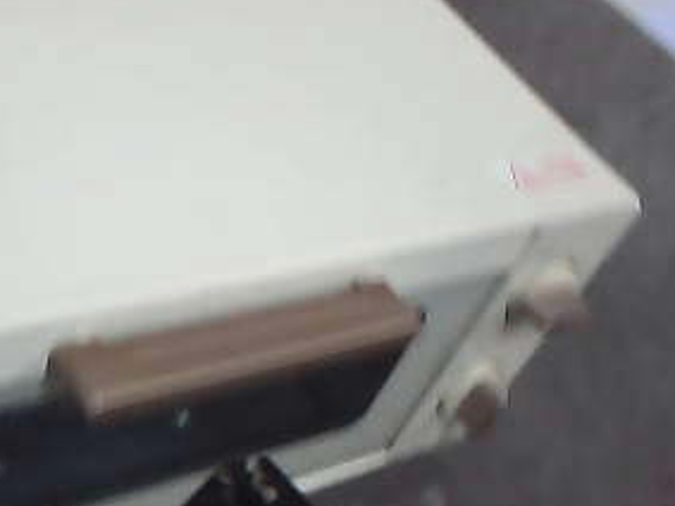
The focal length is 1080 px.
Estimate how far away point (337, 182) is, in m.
0.421
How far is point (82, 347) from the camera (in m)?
0.339
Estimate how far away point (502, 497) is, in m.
0.612
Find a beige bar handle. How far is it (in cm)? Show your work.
Position in the image: (237, 349)
Edge pixels: (226, 313), (242, 388)
Size in the image = sqrt((242 - 226)^2 + (388 - 313)^2) = 77 px
Real size: about 2.7 cm
Depth = focal length * real size / size in the image = 1080 * 2.7 / 77 = 37.9 cm
